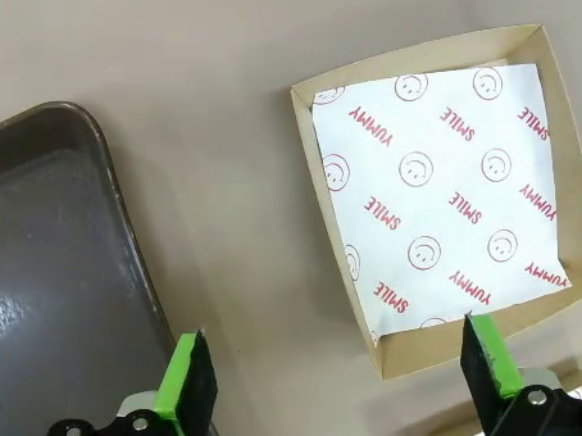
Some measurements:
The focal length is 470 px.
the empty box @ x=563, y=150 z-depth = 216 mm.
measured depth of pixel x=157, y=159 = 226 mm.
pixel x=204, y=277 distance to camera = 233 mm.
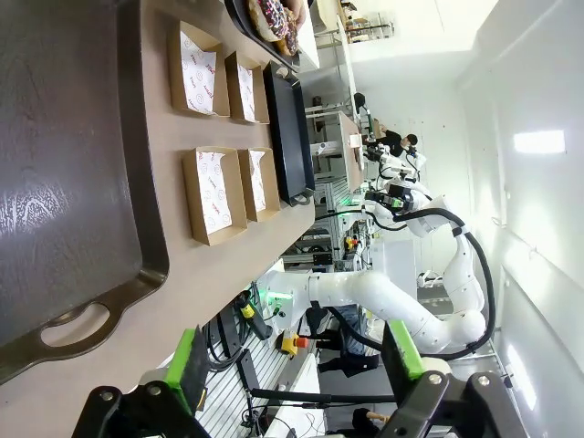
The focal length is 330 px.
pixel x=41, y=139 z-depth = 235 mm.
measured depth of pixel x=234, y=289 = 574 mm.
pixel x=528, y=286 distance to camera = 2765 mm.
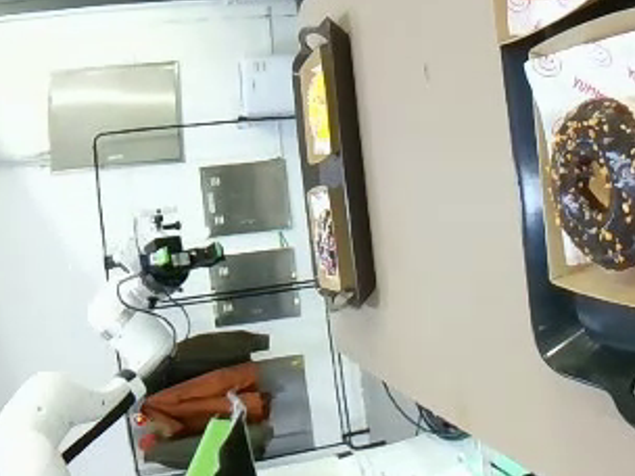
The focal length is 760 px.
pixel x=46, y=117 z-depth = 4132 mm.
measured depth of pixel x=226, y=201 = 4398 mm.
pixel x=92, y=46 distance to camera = 4191 mm.
